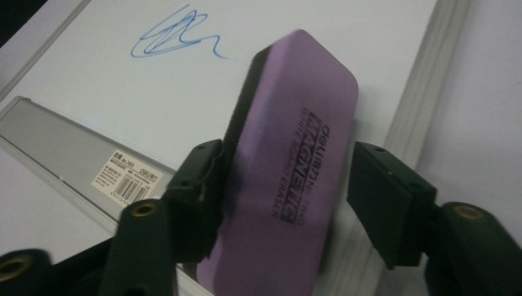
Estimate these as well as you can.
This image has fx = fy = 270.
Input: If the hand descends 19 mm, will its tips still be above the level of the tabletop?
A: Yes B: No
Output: A
